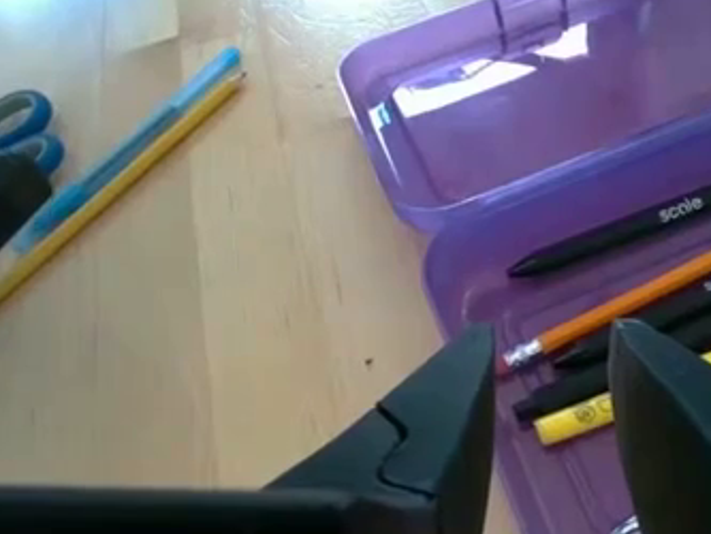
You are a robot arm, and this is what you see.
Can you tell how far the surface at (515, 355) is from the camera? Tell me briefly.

About 25.1 cm from the camera.

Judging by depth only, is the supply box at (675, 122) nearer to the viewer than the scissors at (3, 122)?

yes

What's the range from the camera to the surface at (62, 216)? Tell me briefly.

35.9 cm or so.

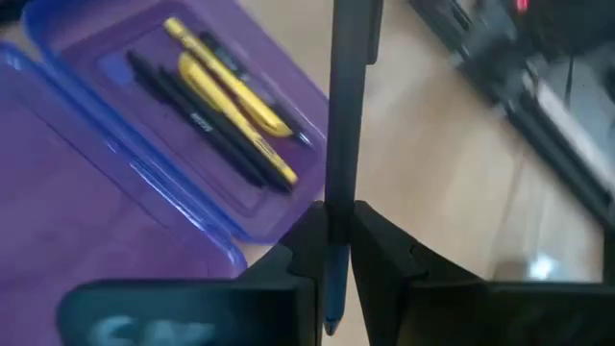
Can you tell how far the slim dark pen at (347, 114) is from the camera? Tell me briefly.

About 8.6 cm from the camera.

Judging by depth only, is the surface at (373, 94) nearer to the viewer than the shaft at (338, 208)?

no

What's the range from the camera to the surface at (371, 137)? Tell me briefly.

32.8 cm or so.

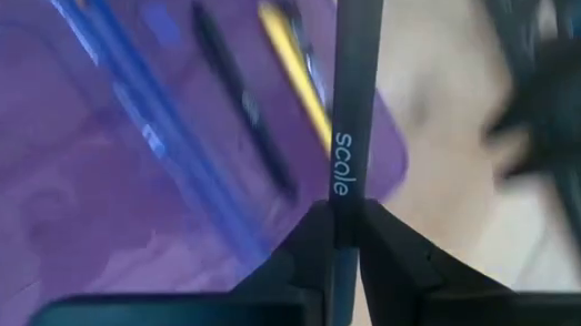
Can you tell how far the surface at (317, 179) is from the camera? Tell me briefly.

About 25.1 cm from the camera.

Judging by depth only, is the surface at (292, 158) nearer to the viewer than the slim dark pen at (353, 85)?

no

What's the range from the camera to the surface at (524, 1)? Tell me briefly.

41.3 cm or so.

